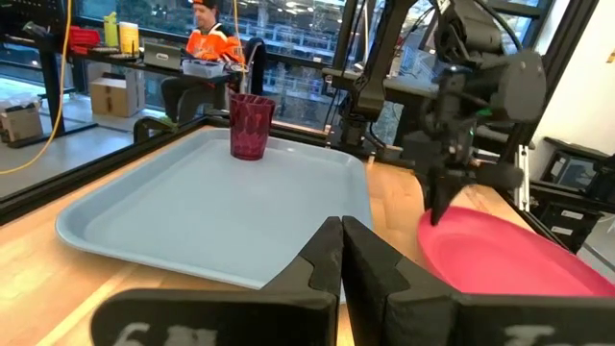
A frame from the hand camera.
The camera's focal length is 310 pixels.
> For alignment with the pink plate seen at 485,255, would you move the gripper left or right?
right
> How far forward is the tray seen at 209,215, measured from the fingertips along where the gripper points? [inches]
11.2 in
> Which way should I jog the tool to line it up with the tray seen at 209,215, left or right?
left
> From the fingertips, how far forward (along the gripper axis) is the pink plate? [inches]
11.5 in
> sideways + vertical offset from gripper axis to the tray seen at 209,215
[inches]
left: 5.9 in / down: 5.6 in
